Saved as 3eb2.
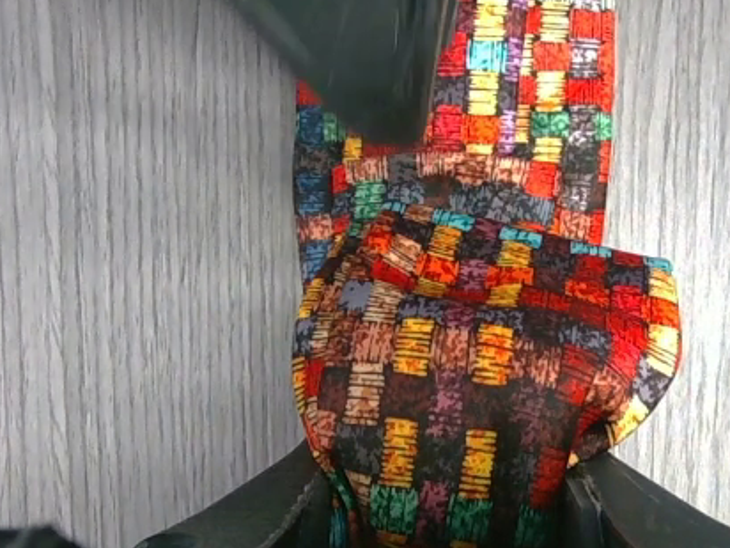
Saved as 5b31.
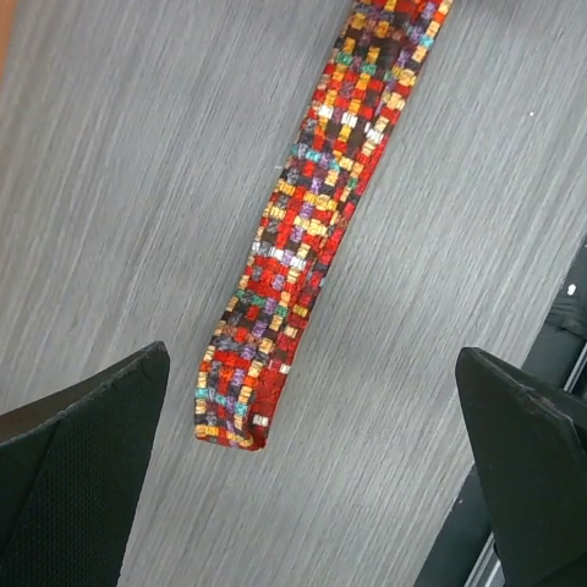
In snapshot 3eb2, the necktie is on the right.
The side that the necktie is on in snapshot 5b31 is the right.
